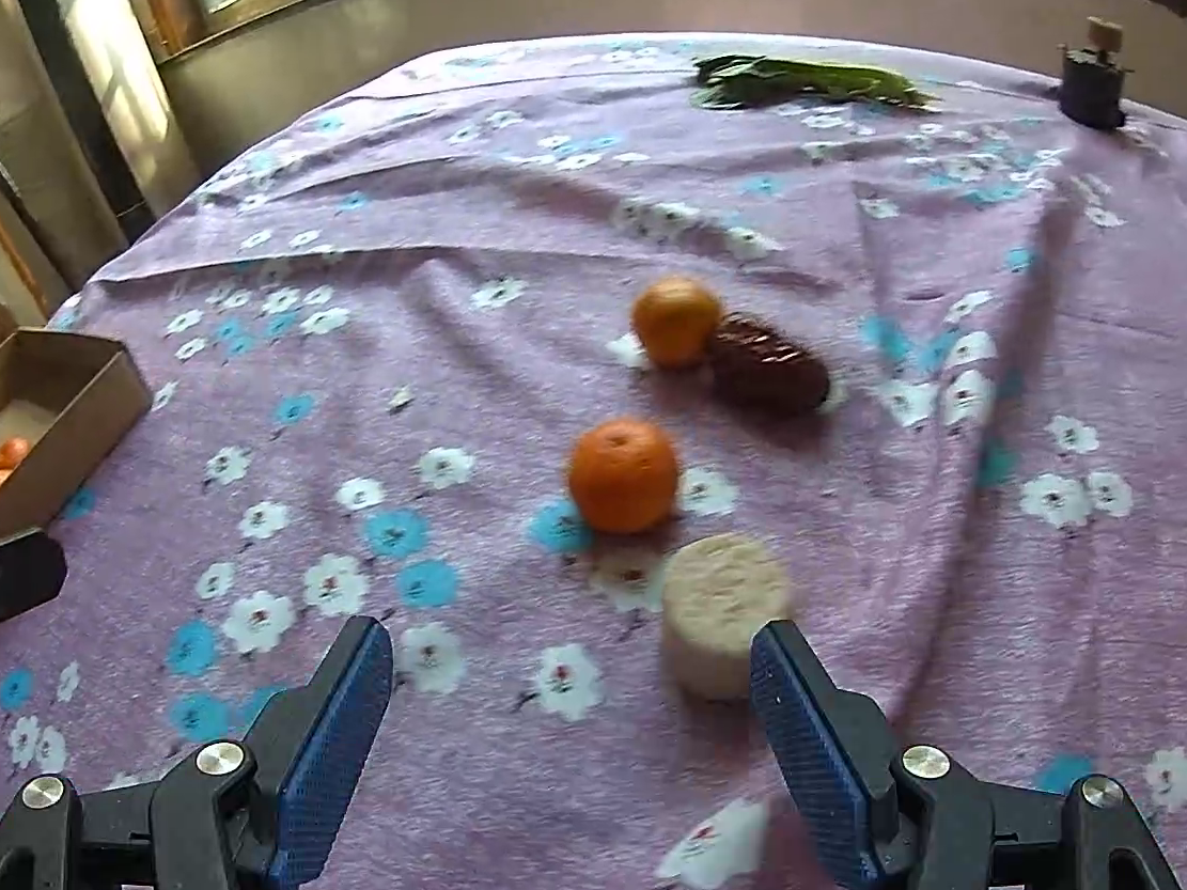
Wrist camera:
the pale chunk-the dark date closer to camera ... the pale chunk
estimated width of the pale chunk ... 30 millimeters
